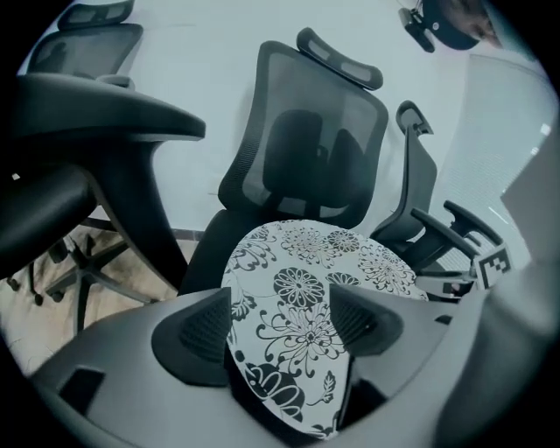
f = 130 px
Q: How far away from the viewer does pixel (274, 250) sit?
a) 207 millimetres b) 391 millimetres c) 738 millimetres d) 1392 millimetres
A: a)
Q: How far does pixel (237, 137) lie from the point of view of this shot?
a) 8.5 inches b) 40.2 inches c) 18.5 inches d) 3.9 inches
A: c)
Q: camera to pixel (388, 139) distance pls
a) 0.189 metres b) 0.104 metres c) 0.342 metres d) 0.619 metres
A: d)
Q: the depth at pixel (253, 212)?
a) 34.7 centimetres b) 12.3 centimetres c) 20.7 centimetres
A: a)
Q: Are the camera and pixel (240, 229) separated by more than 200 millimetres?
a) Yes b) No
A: a)
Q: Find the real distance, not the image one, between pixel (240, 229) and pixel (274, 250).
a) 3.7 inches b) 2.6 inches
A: a)
